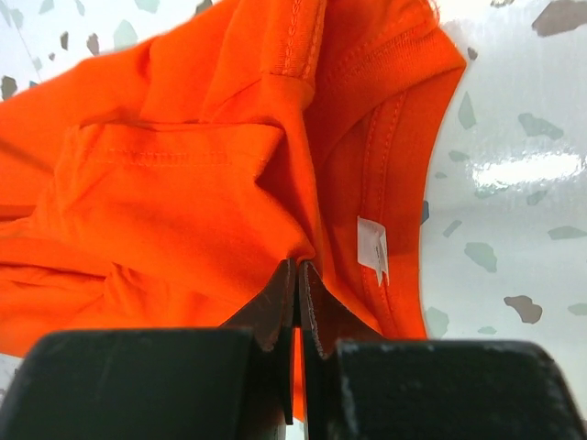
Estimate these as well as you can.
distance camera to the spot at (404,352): 3.2 centimetres
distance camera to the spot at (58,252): 25.6 centimetres
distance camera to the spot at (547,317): 17.6 centimetres
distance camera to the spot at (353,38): 15.0 centimetres
